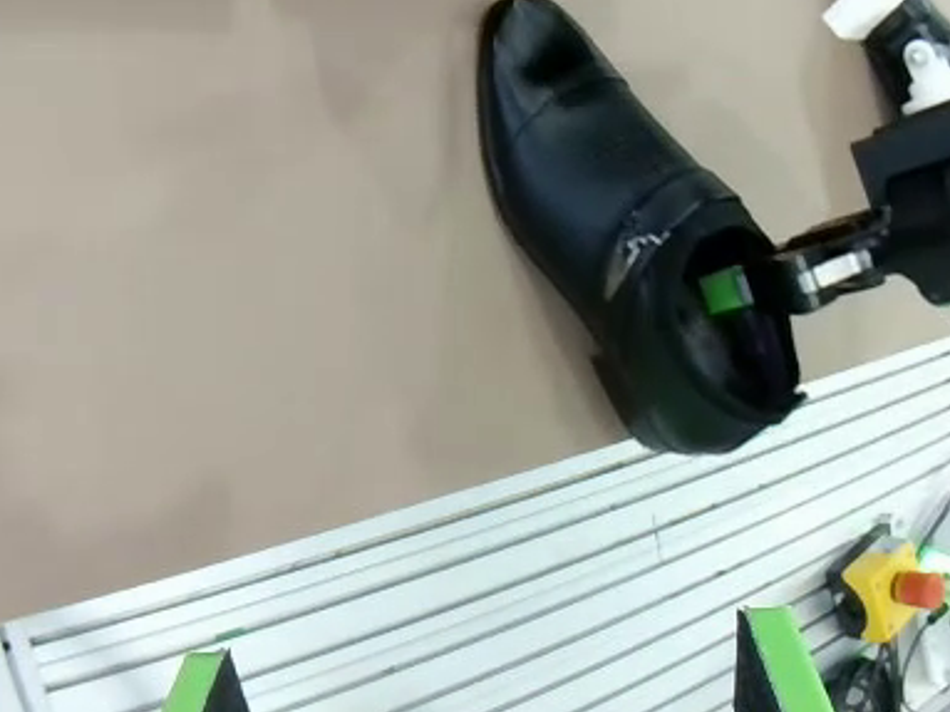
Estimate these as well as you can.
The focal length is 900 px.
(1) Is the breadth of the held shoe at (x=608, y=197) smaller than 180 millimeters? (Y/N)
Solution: Y
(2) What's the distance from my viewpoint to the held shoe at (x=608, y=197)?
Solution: about 438 millimeters
